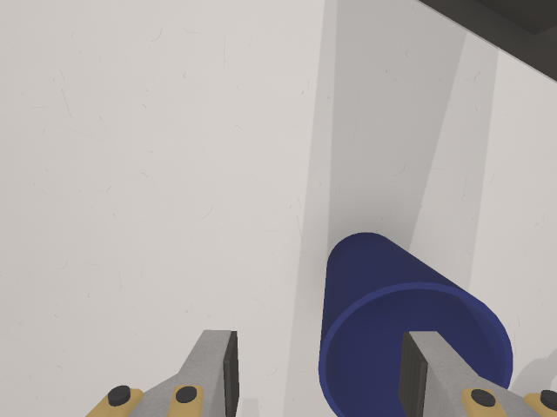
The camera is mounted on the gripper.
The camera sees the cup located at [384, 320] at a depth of 23.4 cm.
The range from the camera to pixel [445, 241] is 24.7 cm.
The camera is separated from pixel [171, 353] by 28.2 cm.
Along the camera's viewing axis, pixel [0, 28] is 23.3 cm out.
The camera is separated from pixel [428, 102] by 22.6 cm.
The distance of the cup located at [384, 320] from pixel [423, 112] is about 14.5 cm.
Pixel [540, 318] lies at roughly 25.5 cm from the camera.
